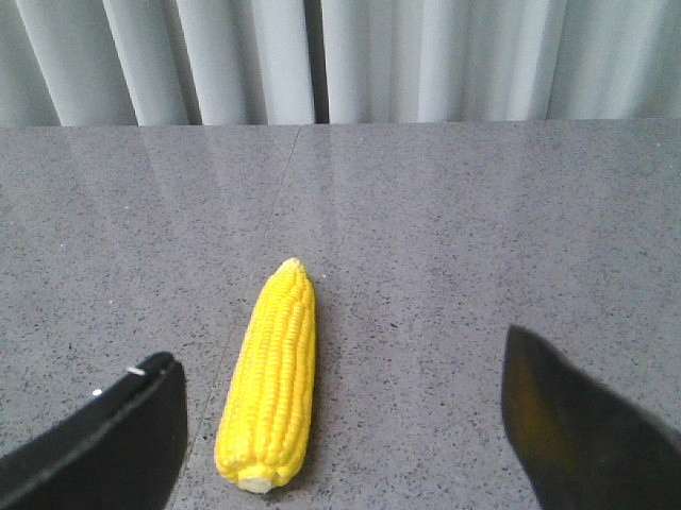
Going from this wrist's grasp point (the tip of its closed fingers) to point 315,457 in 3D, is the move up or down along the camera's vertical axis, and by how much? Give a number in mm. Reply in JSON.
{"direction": "down", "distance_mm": 97}

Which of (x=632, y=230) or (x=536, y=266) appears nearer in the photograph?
(x=536, y=266)

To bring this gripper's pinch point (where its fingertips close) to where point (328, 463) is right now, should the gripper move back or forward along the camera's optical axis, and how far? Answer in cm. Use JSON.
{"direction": "forward", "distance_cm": 19.5}

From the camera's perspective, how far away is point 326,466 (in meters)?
0.310

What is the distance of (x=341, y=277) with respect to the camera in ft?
1.452

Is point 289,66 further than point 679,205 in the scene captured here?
Yes

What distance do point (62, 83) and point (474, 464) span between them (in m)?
0.681

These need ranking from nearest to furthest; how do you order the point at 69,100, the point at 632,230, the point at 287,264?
the point at 287,264 < the point at 632,230 < the point at 69,100

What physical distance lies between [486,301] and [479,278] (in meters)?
0.027

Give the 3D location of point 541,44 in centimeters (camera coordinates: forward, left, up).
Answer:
(60.3, -23.3, 22.7)

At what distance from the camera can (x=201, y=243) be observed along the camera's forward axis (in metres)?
0.493

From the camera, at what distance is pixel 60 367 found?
380 millimetres

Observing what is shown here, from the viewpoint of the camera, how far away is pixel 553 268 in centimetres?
43.8

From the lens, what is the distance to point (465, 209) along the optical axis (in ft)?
1.684

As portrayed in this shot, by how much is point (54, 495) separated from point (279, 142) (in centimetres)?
60.7

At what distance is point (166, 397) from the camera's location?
0.338ft

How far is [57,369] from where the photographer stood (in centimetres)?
37.8

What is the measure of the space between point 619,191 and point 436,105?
243 millimetres

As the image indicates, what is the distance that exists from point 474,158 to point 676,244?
217 mm

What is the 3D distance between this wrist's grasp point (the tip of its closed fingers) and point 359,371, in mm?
255

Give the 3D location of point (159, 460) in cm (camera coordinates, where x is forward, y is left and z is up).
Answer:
(10.0, 3.4, -4.1)

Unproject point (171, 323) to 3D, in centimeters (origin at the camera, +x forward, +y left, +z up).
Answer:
(41.0, 12.9, -6.3)

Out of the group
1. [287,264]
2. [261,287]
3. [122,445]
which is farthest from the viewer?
[261,287]

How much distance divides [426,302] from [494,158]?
9.79 inches

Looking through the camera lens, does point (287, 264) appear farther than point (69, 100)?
No

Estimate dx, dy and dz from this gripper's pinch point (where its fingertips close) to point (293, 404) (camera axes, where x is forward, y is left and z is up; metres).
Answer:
(0.184, 0.028, -0.061)

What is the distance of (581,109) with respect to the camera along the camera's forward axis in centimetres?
66.5
